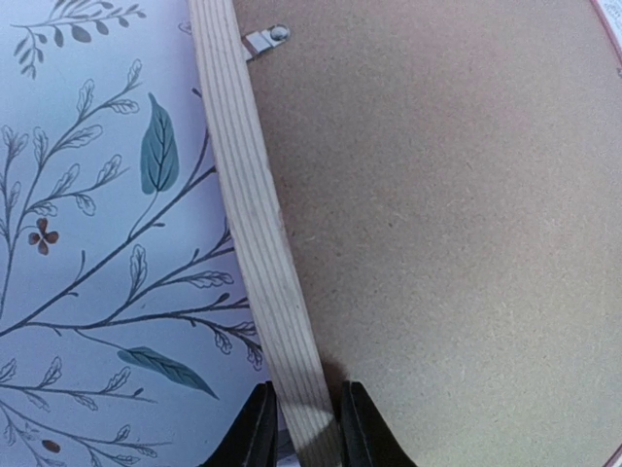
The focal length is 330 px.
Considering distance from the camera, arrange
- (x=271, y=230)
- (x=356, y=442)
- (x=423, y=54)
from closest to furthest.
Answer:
(x=356, y=442)
(x=271, y=230)
(x=423, y=54)

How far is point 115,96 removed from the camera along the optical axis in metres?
0.096

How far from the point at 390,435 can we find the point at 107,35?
158 millimetres

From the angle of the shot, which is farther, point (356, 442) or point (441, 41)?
point (441, 41)

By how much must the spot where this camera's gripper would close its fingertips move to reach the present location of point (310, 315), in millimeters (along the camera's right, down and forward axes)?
(0, -25, 6)

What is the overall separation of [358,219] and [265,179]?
0.033 m

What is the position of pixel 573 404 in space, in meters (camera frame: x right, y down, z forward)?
(0.142, 0.094, 0.120)

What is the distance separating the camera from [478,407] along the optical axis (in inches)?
4.23

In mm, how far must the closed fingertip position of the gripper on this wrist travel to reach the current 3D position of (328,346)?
17

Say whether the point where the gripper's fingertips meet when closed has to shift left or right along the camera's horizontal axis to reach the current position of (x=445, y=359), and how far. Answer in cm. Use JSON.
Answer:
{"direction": "right", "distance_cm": 4.9}

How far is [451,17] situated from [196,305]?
158 mm

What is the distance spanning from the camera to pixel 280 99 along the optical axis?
103 millimetres

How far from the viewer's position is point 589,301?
0.125m

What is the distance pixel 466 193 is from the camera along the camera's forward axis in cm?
11.1

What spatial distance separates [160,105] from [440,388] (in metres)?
0.140

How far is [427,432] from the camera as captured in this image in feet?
0.339

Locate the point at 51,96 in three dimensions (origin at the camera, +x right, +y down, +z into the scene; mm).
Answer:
(-95, -49, 90)

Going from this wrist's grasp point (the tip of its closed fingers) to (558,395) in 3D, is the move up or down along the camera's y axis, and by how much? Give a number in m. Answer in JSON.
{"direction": "down", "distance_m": 0.031}

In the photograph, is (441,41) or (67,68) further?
(441,41)

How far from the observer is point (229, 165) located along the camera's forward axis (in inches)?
3.44

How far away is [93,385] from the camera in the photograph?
0.286 ft

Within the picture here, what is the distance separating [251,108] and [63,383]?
11.2 centimetres

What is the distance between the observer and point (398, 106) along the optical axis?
11.0 centimetres

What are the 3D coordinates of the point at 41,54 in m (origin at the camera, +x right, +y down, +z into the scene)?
(-0.106, -0.069, 0.089)

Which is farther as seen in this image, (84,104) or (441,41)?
(441,41)

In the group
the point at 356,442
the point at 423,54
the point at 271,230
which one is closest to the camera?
the point at 356,442

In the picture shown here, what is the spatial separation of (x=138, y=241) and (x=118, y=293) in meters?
0.018
